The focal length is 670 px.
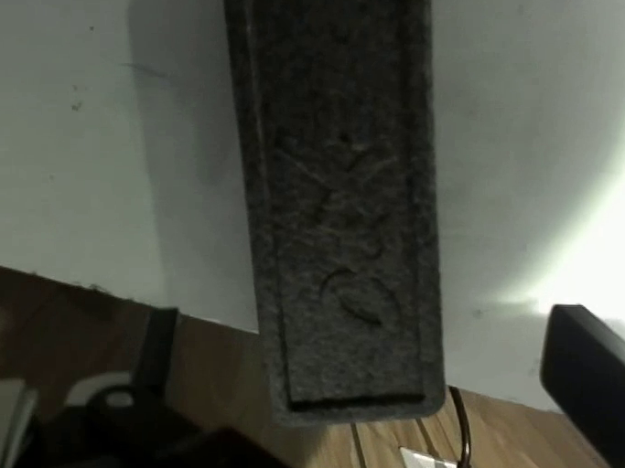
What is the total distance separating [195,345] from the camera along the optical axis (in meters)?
0.97

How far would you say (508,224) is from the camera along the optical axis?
0.694 ft

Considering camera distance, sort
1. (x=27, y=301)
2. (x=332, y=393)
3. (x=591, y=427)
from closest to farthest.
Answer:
1. (x=591, y=427)
2. (x=332, y=393)
3. (x=27, y=301)

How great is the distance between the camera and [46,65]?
201mm

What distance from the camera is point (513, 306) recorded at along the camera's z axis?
216 mm

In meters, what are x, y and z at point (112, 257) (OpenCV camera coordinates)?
(-0.064, 0.007, 0.210)

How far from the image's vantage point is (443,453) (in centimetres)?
82.9

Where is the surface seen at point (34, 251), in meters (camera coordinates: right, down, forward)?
(-0.090, 0.006, 0.209)

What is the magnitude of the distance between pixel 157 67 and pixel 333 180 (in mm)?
66

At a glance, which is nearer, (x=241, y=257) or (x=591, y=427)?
(x=591, y=427)

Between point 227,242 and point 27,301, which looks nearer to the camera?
point 227,242

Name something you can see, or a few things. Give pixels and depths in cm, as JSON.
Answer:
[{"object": "duster", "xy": [339, 188], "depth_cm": 18.5}]

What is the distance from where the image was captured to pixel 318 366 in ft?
0.63

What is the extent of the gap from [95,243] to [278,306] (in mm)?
66

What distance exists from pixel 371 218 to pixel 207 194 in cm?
5.4

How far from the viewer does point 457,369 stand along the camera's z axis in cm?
21.9

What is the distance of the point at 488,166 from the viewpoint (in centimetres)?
20.9

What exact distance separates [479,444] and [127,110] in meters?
0.83
